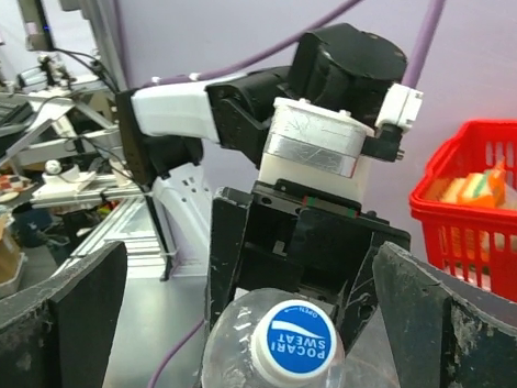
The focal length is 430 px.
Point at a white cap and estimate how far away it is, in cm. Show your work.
Location: (293, 342)
Edge pixels: (257, 370), (329, 316)
Apparent span = √((329 − 257)² + (370 − 316)²) = 90 px
True span ≈ 3.4 cm
Depth = focal length × true span / apparent span = 430 × 3.4 / 90 = 16.2 cm
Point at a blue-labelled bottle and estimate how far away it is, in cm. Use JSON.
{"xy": [273, 351], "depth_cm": 15.5}
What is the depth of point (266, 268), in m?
0.276
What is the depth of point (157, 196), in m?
0.562
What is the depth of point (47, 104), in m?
0.663
